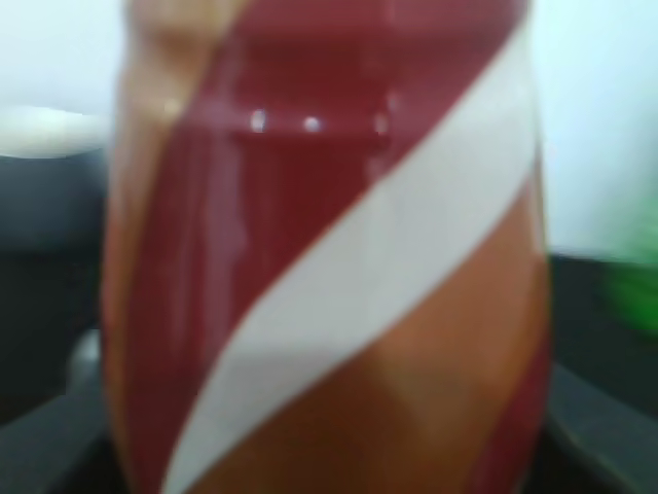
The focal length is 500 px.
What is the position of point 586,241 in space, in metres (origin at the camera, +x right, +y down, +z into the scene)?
(0.169, 0.009, 0.336)

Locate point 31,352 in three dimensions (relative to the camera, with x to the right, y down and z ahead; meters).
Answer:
(-0.144, 0.059, 0.244)

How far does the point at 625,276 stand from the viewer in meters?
0.308

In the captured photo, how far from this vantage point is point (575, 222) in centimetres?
35.3

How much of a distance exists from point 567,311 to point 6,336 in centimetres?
29.4

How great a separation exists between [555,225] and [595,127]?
0.112 meters

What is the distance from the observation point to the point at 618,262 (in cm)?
31.9

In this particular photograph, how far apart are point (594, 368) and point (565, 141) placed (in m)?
0.212

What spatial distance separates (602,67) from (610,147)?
6.3 centimetres

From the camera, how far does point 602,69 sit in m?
0.399

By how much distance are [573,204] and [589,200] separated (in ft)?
0.047

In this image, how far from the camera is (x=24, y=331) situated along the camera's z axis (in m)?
0.253

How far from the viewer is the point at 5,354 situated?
243mm

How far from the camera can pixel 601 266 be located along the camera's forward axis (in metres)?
0.317

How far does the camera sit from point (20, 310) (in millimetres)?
263

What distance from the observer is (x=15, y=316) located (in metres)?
0.260

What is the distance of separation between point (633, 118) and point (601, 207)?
3.68 inches

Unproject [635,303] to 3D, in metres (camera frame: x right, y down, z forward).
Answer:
(0.174, 0.043, 0.291)
